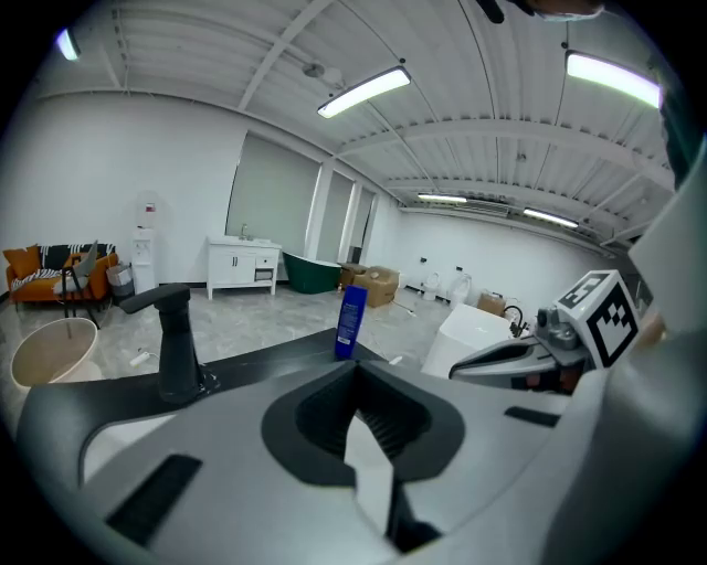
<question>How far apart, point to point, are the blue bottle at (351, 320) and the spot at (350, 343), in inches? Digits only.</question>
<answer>2.5</answer>
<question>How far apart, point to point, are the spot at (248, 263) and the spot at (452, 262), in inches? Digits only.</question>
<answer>189.3</answer>
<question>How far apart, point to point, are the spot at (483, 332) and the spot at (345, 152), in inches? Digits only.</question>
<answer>135.9</answer>
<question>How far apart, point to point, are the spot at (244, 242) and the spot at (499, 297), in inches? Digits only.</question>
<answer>212.8</answer>
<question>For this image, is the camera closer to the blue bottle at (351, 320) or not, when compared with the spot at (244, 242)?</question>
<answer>Yes</answer>
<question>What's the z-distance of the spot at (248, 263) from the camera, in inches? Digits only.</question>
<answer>80.7</answer>
